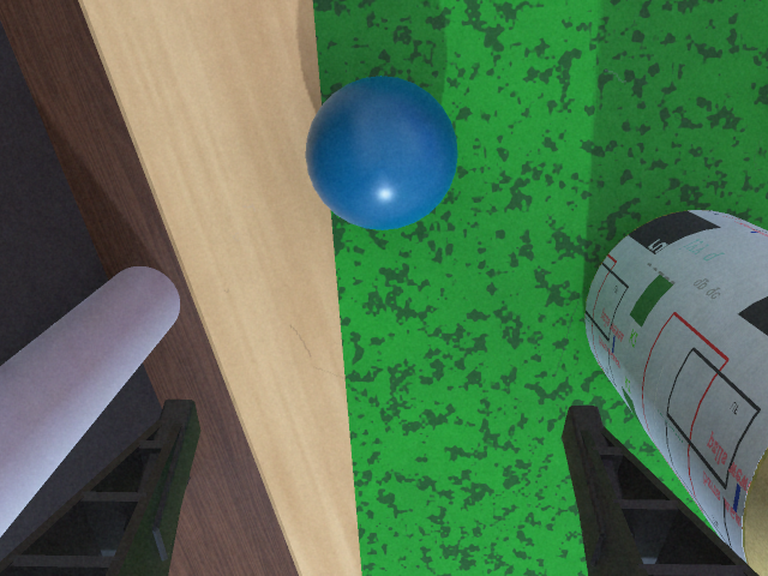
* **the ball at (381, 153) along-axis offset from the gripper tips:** 74 millimetres
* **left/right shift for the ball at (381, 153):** left: 1 millimetre
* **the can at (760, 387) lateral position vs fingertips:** right: 71 millimetres
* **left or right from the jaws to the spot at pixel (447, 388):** right
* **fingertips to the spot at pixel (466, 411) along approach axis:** 79 millimetres
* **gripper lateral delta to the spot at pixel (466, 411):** right: 28 millimetres
